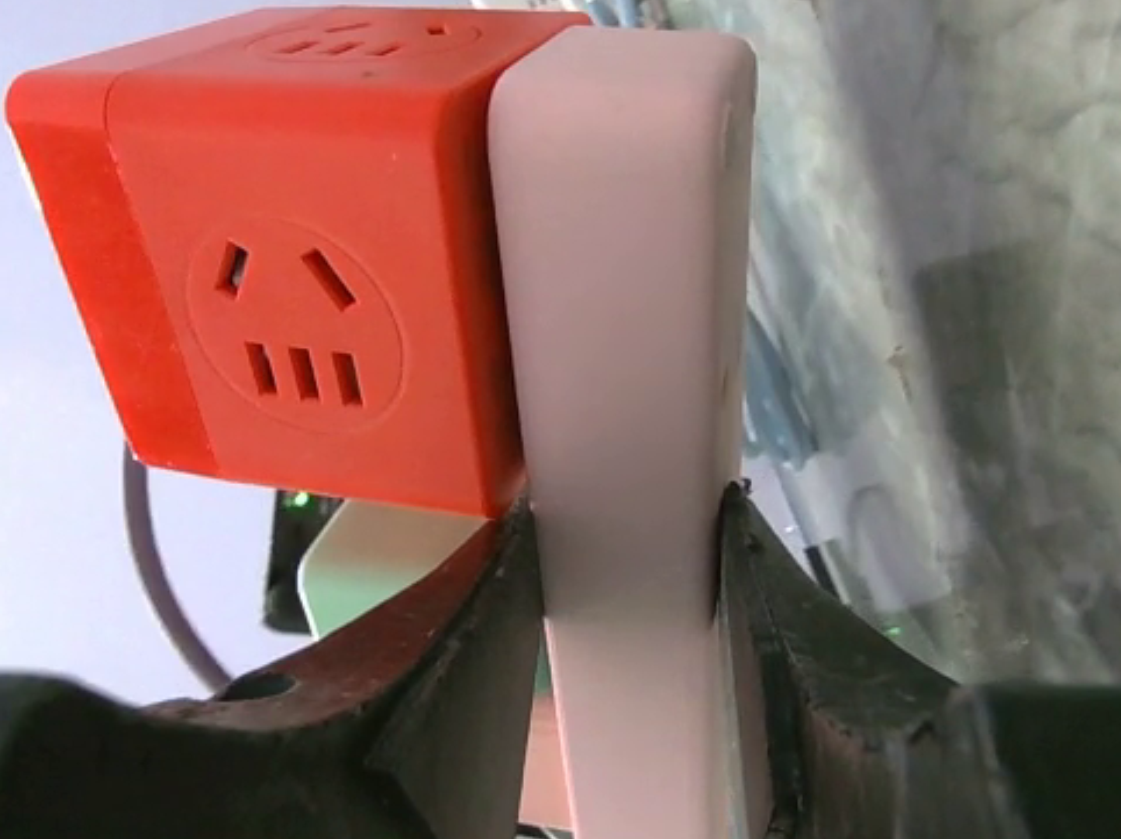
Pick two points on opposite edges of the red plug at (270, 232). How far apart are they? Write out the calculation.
Physical size ≈ 5.7 cm
Edges: (41, 204), (496, 261)
Size in pixels = sqrt((496 - 41)^2 + (261 - 204)^2) = 459 px
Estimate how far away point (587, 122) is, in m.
0.09
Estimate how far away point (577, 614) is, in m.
0.14
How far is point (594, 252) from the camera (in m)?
0.10
